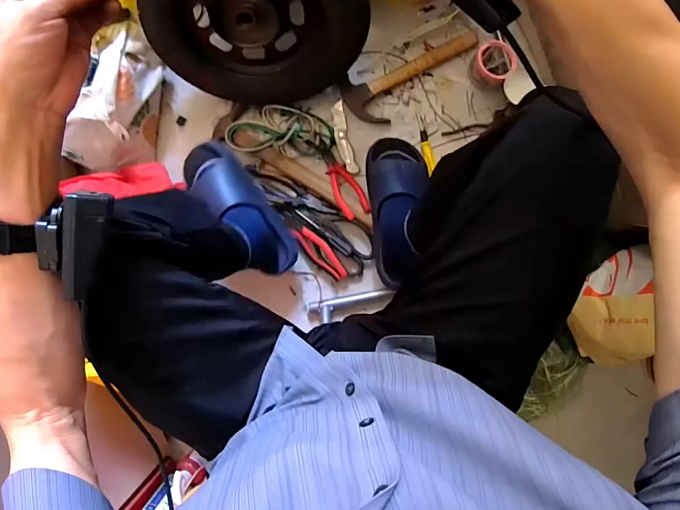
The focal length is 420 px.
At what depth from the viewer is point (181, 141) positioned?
2.668 ft

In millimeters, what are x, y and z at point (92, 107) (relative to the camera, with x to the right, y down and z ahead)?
(-436, -262, 605)

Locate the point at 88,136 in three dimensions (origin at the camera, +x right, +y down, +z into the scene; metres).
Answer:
(-0.486, -0.230, 0.674)

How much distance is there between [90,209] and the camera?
0.212 metres

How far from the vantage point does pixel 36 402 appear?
0.225 metres

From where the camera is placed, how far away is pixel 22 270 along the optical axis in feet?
0.668

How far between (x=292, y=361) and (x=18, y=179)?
0.294 metres

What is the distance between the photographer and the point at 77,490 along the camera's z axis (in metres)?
0.192

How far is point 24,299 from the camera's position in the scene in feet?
0.685

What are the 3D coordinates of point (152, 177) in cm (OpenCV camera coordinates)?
(-36.1, -15.0, 73.2)

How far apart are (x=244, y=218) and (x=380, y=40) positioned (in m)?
0.440

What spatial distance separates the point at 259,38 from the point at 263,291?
48.8 cm

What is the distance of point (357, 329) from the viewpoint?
1.557 feet

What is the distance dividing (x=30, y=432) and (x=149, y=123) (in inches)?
27.95

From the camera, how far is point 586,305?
2.067ft

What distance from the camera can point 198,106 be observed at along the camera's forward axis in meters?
0.795
